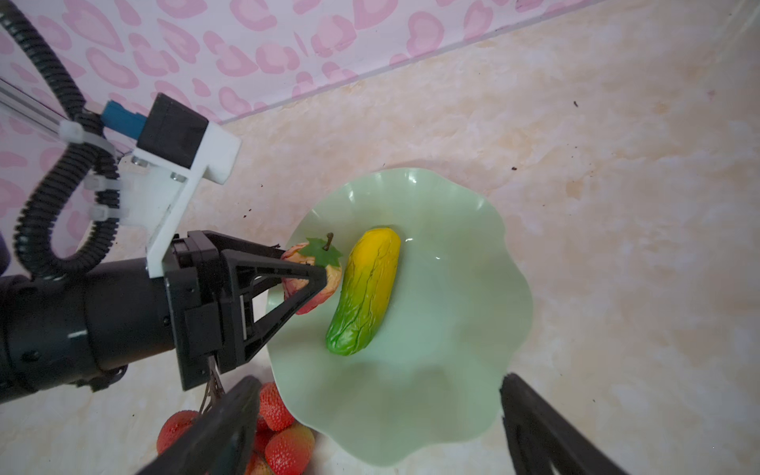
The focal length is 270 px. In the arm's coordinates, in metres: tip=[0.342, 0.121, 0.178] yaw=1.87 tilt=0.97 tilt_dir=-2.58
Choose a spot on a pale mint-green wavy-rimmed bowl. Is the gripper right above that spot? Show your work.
Pale mint-green wavy-rimmed bowl: at (402, 396)
Where the gripper would land: (438, 380)
Gap right in the picture ≈ -0.031 m
Gap up in the picture ≈ -0.011 m
Picture right, in the arm's axes = (cos(yaw), sin(yaw)) = (cos(1.87), sin(1.87)) = (-0.295, 0.956)
Picture up, in the arm's axes = (-sin(yaw), cos(yaw)) = (-0.956, -0.295)
Move = gap right × picture right + gap up × picture up = -0.031 × (-0.295, 0.956) + (-0.011) × (-0.956, -0.295) = (0.020, -0.026) m
Target = tip + move = (0.342, 0.121) + (0.020, -0.026) = (0.362, 0.095) m
Length of the move = √(0.020² + (-0.026)²) = 0.033 m
Lined up (within 0.02 m)? 0.033 ≥ 0.02, so no
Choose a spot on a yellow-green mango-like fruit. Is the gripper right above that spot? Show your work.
Yellow-green mango-like fruit: at (373, 259)
Where the gripper would land: (438, 380)
Gap right in the picture ≈ -0.046 m
Gap up in the picture ≈ 0.095 m
Picture right, in the arm's axes = (cos(yaw), sin(yaw)) = (cos(1.87), sin(1.87)) = (-0.295, 0.956)
Picture up, in the arm's axes = (-sin(yaw), cos(yaw)) = (-0.956, -0.295)
Move = gap right × picture right + gap up × picture up = -0.046 × (-0.295, 0.956) + 0.095 × (-0.956, -0.295) = (-0.077, -0.072) m
Target = tip + move = (0.342, 0.121) + (-0.077, -0.072) = (0.265, 0.049) m
Length of the move = √((-0.077)² + (-0.072)²) = 0.105 m
Lined up (within 0.02 m)? 0.105 ≥ 0.02, so no
